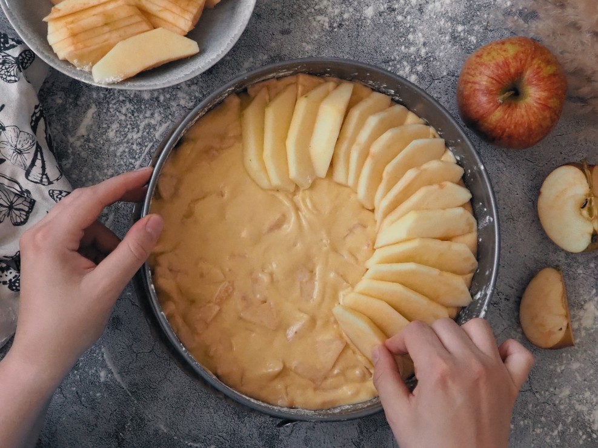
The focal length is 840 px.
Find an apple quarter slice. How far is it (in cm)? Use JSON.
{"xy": [424, 282], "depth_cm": 57.5}
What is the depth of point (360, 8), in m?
0.648
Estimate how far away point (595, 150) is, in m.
0.660
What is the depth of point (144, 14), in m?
0.588
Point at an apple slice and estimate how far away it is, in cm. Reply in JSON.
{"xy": [427, 255], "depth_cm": 57.5}
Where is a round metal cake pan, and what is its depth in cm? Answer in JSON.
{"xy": [397, 94], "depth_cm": 61.3}
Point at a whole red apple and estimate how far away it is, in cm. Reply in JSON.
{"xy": [511, 91], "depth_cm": 60.6}
